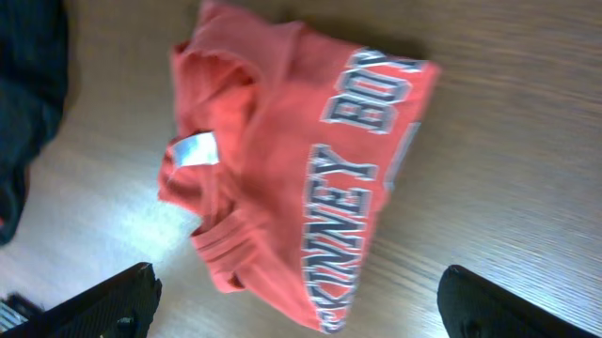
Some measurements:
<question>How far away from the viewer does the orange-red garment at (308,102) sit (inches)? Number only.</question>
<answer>8.8</answer>
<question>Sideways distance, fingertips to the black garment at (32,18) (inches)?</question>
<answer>left: 11.4</answer>
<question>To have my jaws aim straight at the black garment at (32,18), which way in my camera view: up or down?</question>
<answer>up</answer>
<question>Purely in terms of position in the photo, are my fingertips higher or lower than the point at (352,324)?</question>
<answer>higher</answer>
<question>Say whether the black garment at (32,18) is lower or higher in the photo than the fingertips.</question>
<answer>higher</answer>
